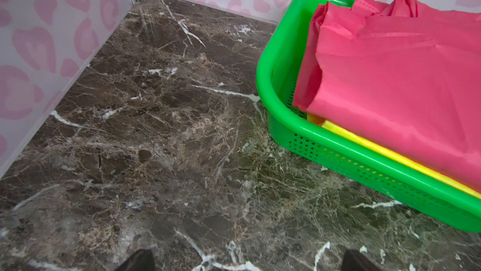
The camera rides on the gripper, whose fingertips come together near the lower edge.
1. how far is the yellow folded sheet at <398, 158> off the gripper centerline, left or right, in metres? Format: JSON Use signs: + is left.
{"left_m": -0.141}
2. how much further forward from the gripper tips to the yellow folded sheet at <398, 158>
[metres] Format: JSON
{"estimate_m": 0.100}
